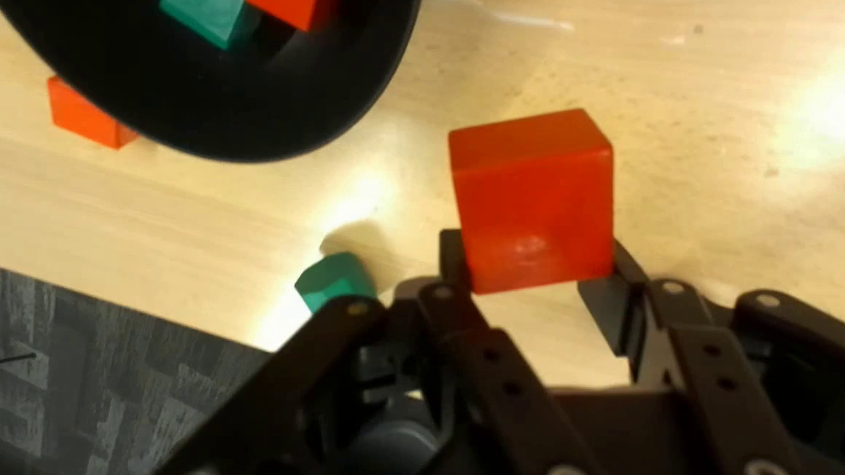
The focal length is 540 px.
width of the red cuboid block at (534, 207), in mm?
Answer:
To fit around the red cuboid block at (534, 207), the fingers should spread 37 mm.
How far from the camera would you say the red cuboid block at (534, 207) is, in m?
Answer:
From the lens, the red cuboid block at (534, 207) is about 0.128 m away.
